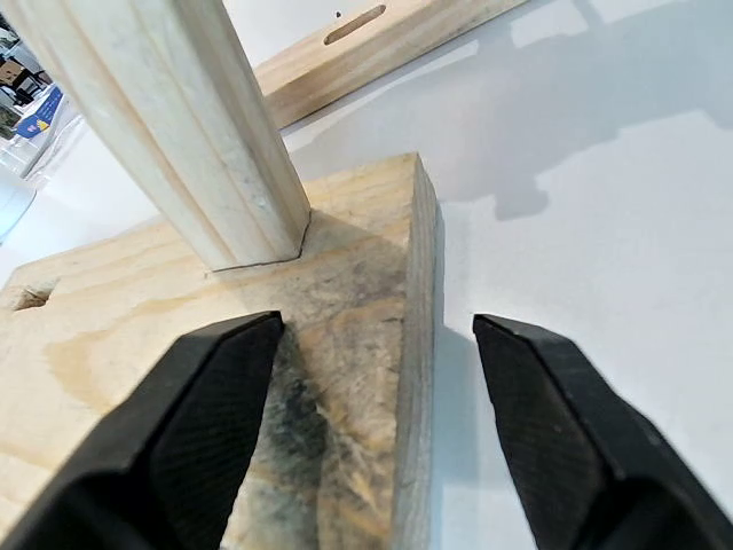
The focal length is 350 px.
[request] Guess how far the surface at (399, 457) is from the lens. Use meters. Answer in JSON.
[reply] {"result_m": 0.076}
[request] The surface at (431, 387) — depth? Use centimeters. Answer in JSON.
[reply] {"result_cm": 10.5}
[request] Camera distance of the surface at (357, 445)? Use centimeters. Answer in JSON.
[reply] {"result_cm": 7.8}
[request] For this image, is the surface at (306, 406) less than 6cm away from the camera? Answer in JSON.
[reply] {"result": false}
